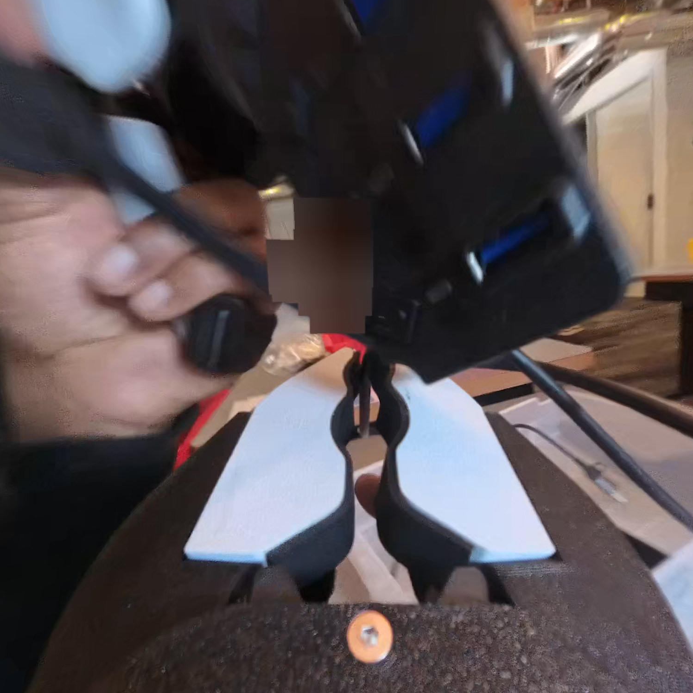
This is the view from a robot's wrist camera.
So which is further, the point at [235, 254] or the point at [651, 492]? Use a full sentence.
From the camera's viewpoint, the farther of the point at [235, 254] and the point at [651, 492] is the point at [651, 492].

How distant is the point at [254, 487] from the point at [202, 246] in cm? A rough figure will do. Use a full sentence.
Taking depth into account, the point at [202, 246] and the point at [254, 487] are 7 centimeters apart.

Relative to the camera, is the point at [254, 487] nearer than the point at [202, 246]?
yes

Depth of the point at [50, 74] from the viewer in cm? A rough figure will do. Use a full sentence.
From the viewpoint of this photo, the point at [50, 74] is 9 centimeters away.

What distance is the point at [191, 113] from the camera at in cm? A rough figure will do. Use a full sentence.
Relative to the camera, the point at [191, 113] sits at a depth of 13 centimeters.

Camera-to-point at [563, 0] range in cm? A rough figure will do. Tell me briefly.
The camera depth at the point at [563, 0] is 358 centimeters.

